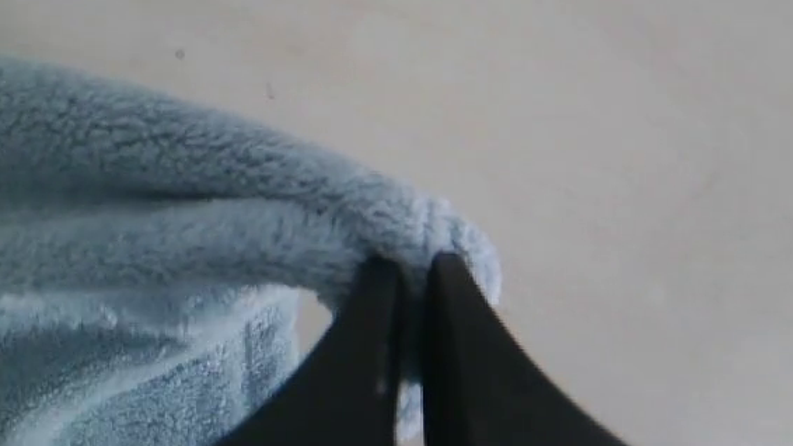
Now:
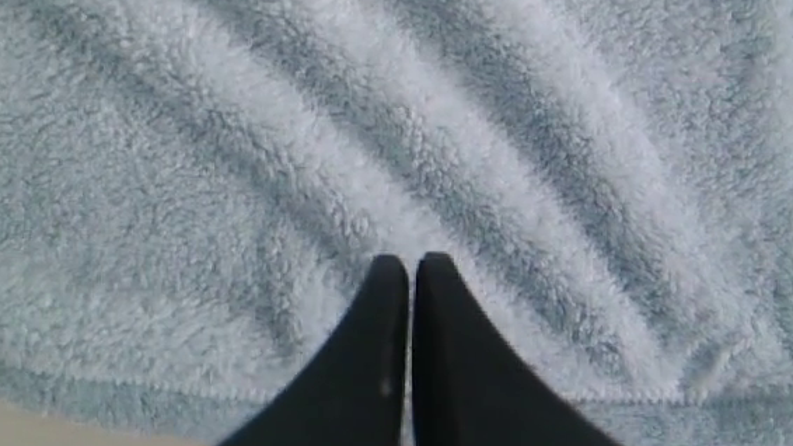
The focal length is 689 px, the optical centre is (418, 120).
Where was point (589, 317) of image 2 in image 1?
hidden
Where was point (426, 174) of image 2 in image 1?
hidden
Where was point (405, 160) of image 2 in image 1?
hidden
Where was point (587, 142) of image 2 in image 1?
hidden
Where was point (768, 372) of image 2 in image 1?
out of view
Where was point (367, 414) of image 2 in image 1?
on the gripper
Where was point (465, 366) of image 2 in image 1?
on the gripper
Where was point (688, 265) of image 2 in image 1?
hidden
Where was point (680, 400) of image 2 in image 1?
out of view
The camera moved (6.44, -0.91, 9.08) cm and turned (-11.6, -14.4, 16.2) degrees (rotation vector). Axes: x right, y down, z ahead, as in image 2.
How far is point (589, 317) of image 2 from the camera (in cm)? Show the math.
Same point in image 1: hidden, so can't triangulate
Depth ≈ 20.2 cm
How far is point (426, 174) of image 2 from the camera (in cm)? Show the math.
Same point in image 1: hidden, so can't triangulate
Depth ≈ 20.0 cm
